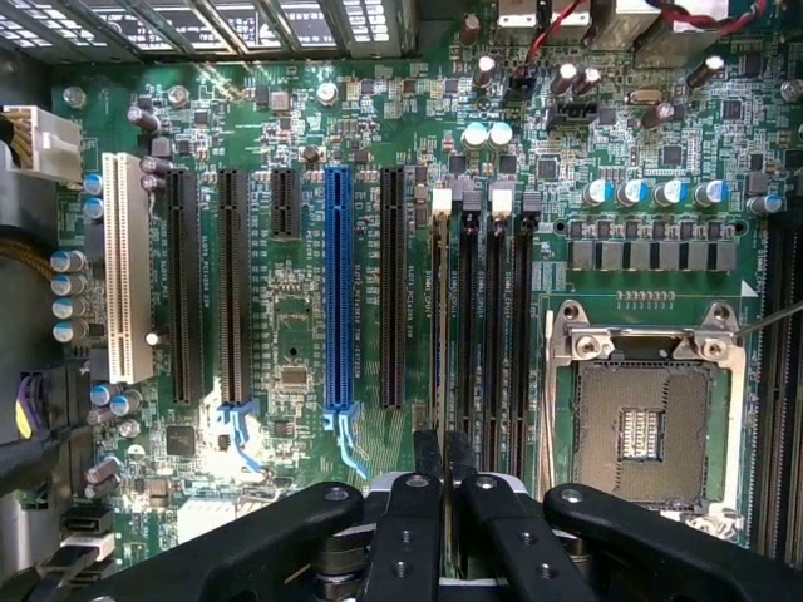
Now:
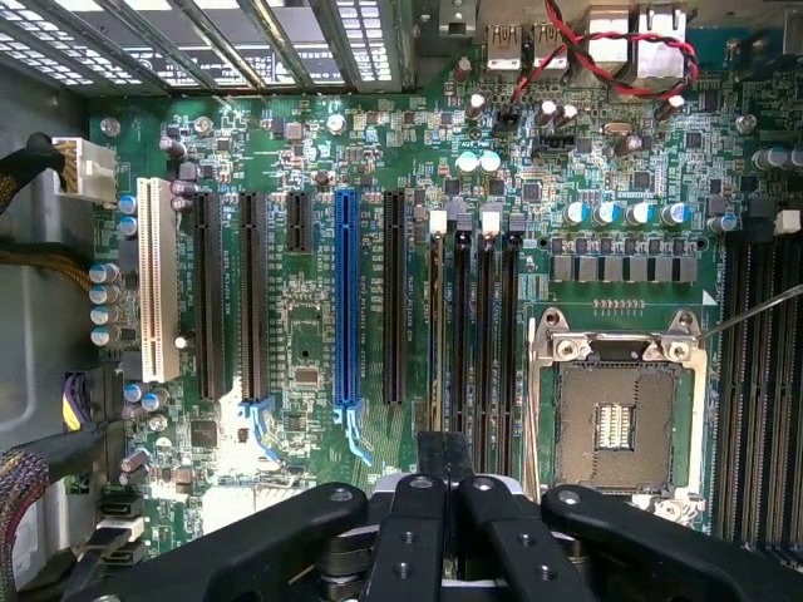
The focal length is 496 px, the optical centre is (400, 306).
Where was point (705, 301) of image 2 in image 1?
[744, 293]
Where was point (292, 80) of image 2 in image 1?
[278, 44]
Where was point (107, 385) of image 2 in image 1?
[70, 387]
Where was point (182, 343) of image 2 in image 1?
[154, 339]
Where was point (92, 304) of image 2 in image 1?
[54, 295]
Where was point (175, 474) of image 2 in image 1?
[148, 486]
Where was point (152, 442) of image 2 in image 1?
[123, 449]
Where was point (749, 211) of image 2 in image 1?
[795, 190]
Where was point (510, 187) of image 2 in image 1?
[522, 164]
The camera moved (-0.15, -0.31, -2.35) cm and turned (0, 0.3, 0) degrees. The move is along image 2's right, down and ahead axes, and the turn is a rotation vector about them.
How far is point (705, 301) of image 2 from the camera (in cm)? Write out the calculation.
In image 1: (744, 293)
Lens distortion: small
Without the rotation = (744, 293) rotated by (0, -0.3, 0) degrees = (740, 293)
Disparity in x = 740 - 705 = 35 px
Pixels from centre = 740 - 400 = 340 px
Depth = (focal length * move right - pixels from centre * move ahead) / disparity = (496 * (-0.15) - 340 * (-2.35)) / 35 = (-74.4 - (-799)) / 35 = 724.6 / 35 = 20.7 cm
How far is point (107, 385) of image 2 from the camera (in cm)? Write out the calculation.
In image 1: (70, 387)
Lens distortion: small
Without the rotation = (70, 387) rotated by (0, -0.3, 0) degrees = (66, 387)
Disparity in x = 66 - 107 = -41 px
Pixels from centre = 66 - 400 = -334 px
Depth = (focal length * move right - pixels from centre * move ahead) / disparity = (496 * (-0.15) - (-334) * (-2.35)) / (-41) = (-74.4 - 784.9) / (-41) = -859.3 / (-41) = 21.0 cm
